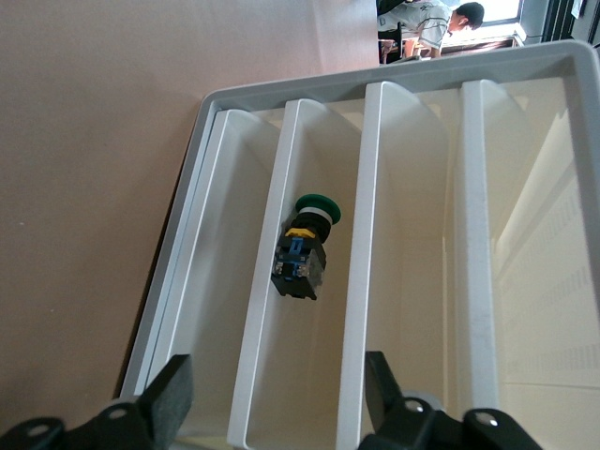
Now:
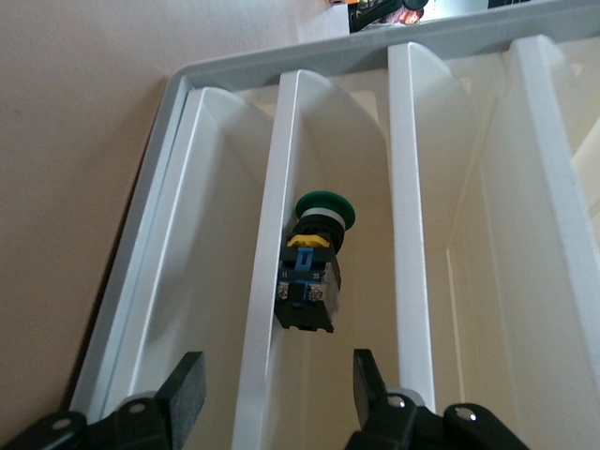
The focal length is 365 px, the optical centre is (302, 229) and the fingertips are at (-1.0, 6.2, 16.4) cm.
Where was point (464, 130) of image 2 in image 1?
[438, 144]
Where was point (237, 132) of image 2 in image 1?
[255, 141]
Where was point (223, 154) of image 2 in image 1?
[244, 157]
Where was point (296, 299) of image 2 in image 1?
[288, 275]
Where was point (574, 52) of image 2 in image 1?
[514, 90]
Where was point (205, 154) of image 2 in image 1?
[229, 159]
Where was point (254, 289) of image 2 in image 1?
[257, 266]
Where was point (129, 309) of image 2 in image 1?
[173, 276]
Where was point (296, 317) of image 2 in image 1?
[289, 287]
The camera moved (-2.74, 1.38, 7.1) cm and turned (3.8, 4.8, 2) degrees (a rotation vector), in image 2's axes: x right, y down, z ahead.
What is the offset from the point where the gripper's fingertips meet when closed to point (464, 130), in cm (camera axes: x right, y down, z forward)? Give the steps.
Match in image 1: (438, 144)
Lens distortion: small
Corrected for the turn = (438, 144) rotated by (-3.8, -4.8, -2) degrees = (400, 167)
Shift in x = 400 − 464 = -64 px
Pixels from centre = 400 − 302 = 98 px
Depth = (focal length × move right − pixels from centre × move ahead) / shift = (365 × (-2.74) − 98 × 7.1) / (-64) = (-1000.1 − 695.8) / (-64) = -1695.9 / (-64) = 26.5 cm
Right of the camera = (x − centre x) × depth / focal length = (464 − 302) × 26.5 / 365 = 11.8 cm
Down from the camera = (y − centre y) × depth / focal length = (130 − 229) × 26.5 / 365 = -7.2 cm
From the fingertips = (right, down, depth) − fingertips = (11.8, -7.2, 26.5) − (-1.0, 6.2, 16.4) = (12.8, -13.4, 10.1) cm
If I closed now, would that point be between the fingertips? no
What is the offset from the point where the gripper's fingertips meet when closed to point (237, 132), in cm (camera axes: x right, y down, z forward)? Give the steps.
Match in image 1: (255, 141)
Lens distortion: small
Corrected for the turn = (255, 141) rotated by (-3.8, -4.8, -2) degrees = (222, 167)
Shift in y = 167 − 132 = 35 px
Pixels from centre = 167 − 229 = -62 px
Depth = (focal length × move down − pixels from centre × move ahead) / shift = (365 × 1.38 − (-62) × 7.1) / 35 = (503.7 − (-440.2)) / 35 = 943.9 / 35 = 27.0 cm
Right of the camera = (x − centre x) × depth / focal length = (237 − 302) × 27.0 / 365 = -4.8 cm
Down from the camera = (y − centre y) × depth / focal length = (132 − 229) × 27.0 / 365 = -7.2 cm
From the fingertips = (right, down, depth) − fingertips = (-4.8, -7.2, 27.0) − (-1.0, 6.2, 16.4) = (-3.8, -13.4, 10.6) cm
If I closed now, would that point be between the fingertips? no
